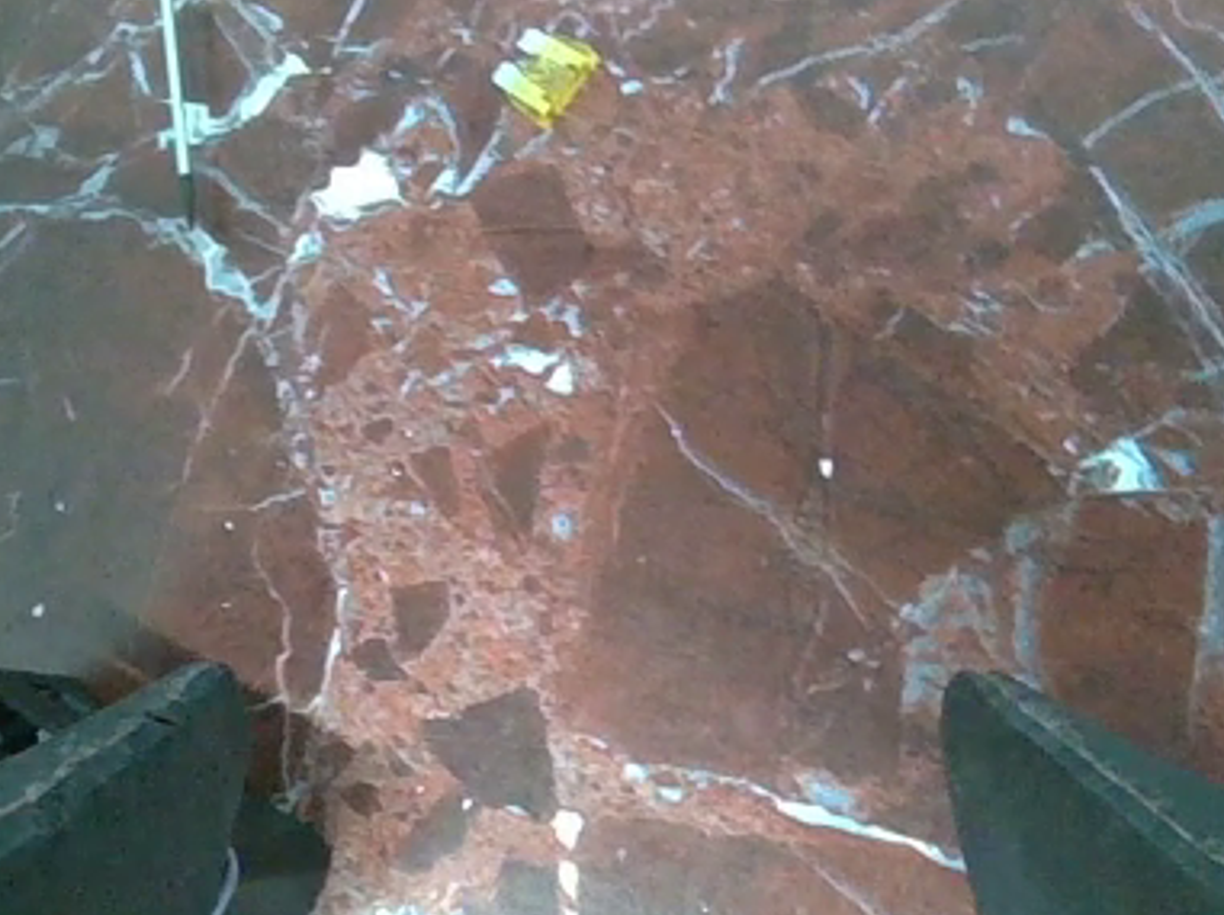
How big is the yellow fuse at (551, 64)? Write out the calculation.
Real size ≈ 1.7 cm
Edges: (518, 104), (572, 40)
Size in pixels = √((572 - 518)² + (104 - 40)²) = 84 px
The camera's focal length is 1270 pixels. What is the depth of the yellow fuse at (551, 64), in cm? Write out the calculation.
Distance from the camera = focal length · real size / size in pixels = 1270 · 1.7 / 84 = 25.7 cm
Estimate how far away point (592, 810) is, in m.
0.238
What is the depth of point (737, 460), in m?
0.240
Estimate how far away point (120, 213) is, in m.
0.304
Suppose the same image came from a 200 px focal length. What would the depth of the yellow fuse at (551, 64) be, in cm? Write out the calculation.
Distance from the camera = focal length · real size / size in pixels = 200 · 1.7 / 84 = 4.0 cm
